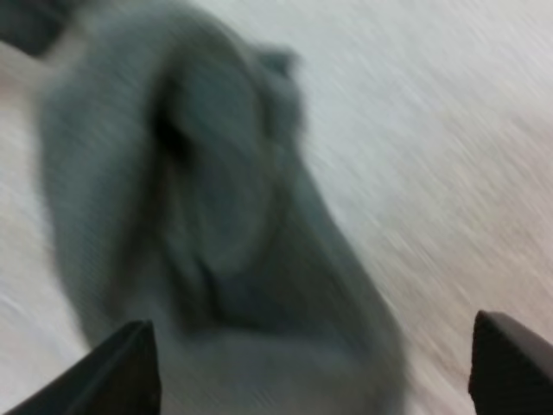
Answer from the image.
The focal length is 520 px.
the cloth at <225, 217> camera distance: 26.4 centimetres
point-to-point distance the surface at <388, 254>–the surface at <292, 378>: 7.9 centimetres
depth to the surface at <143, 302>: 25.4 centimetres
